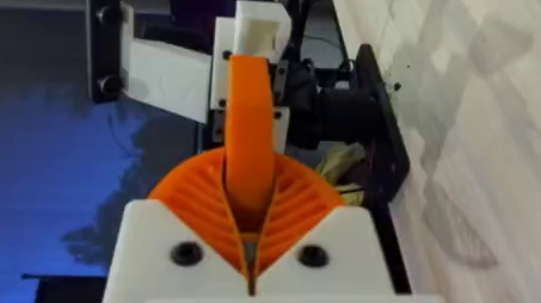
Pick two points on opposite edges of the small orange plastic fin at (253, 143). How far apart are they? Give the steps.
Real size ≈ 1.9 cm
Opposite edges: (225, 143), (271, 143)
Size in pixels = 271 − 225 = 46 px
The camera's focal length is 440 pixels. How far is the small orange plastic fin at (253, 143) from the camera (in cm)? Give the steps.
Depth = focal length × real size ÷ size in pixels = 440 × 1.9 ÷ 46 = 18.2 cm
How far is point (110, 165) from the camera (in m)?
2.718
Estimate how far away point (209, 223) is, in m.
0.160
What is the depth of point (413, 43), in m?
0.432
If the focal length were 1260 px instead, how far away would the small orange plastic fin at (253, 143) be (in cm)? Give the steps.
Depth = focal length × real size ÷ size in pixels = 1260 × 1.9 ÷ 46 = 52.0 cm
